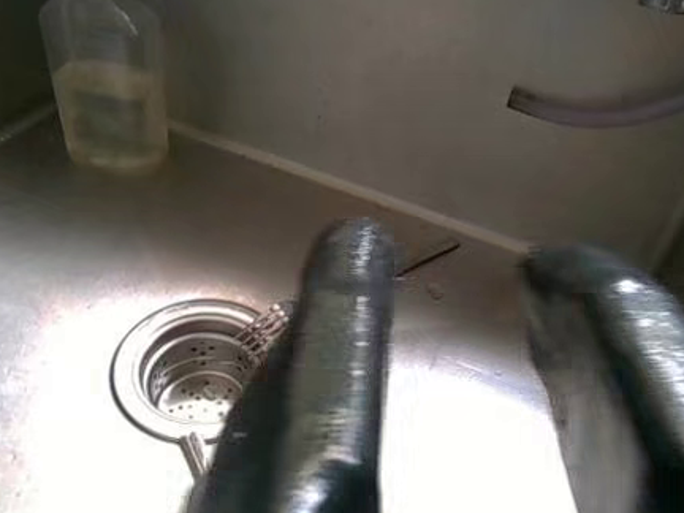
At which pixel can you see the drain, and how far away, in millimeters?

(x=187, y=369), 414 mm

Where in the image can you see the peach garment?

I can't spot any peach garment.

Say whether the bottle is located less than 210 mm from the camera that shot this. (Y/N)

N.

